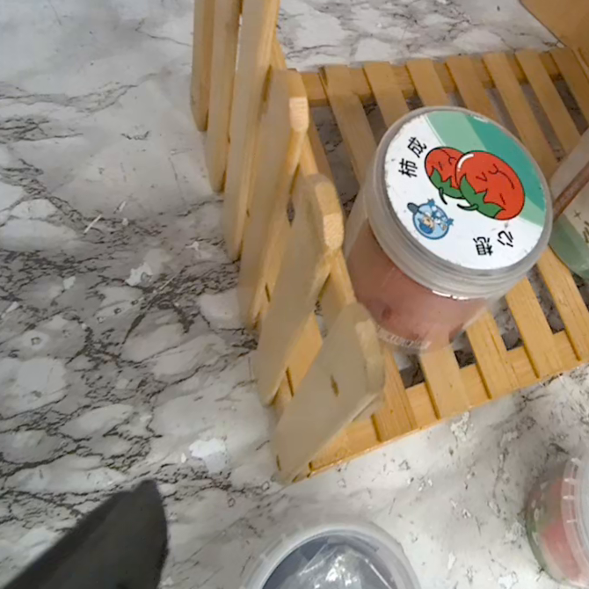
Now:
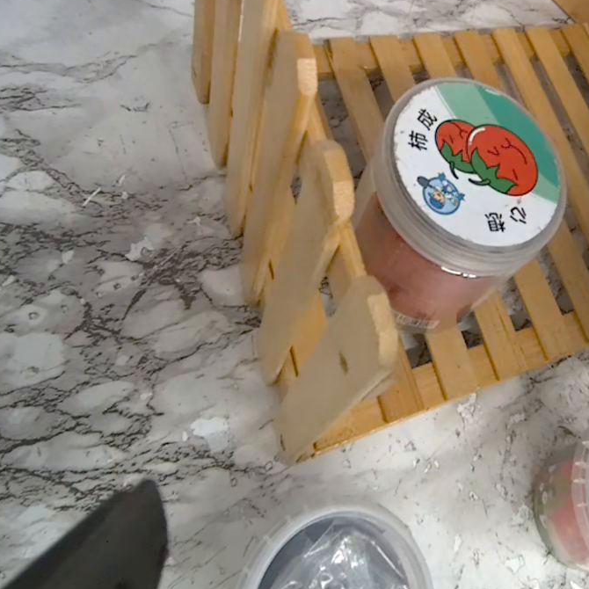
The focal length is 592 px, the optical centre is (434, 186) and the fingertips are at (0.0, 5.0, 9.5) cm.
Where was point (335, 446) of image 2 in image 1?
[330, 465]
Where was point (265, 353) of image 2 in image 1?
[261, 375]
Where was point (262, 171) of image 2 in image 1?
[258, 198]
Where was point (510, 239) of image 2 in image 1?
[498, 262]
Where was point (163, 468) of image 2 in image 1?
[162, 489]
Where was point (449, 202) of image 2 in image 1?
[438, 227]
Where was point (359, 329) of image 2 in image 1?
[349, 353]
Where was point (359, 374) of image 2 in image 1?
[350, 396]
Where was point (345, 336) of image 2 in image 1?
[335, 360]
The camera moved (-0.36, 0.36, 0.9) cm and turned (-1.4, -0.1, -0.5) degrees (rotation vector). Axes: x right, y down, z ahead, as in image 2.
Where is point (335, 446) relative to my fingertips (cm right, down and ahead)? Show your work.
In image 1: (330, 465)
Lens distortion: small
Corrected for the turn = (330, 465) rotated by (1.4, 0.1, 0.5) degrees = (330, 447)
Parallax in x = 330 − 335 = -5 px, too small to triangulate
Estimated depth ≈ 26.0 cm
Right of the camera ≈ -4.4 cm
Down from the camera ≈ 10.7 cm
Offset = (right, down, depth) − fingertips = (-4.4, 10.7, 26.0) − (0.0, 5.0, 9.5) = (-4.4, 5.7, 16.5) cm
Would the fingertips close on that exact spot? no
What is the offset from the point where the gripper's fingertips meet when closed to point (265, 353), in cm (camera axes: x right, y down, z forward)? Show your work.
In image 1: (261, 375)
Lens distortion: small
Corrected for the turn = (261, 375) rotated by (1.4, 0.1, 0.5) degrees = (262, 358)
Parallax in y = 358 − 353 = 5 px, too small to triangulate
Estimated depth ≈ 26.7 cm
Right of the camera ≈ -7.7 cm
Down from the camera ≈ 7.1 cm
Offset = (right, down, depth) − fingertips = (-7.7, 7.1, 26.7) − (0.0, 5.0, 9.5) = (-7.7, 2.1, 17.2) cm
Would the fingertips close on that exact spot? no
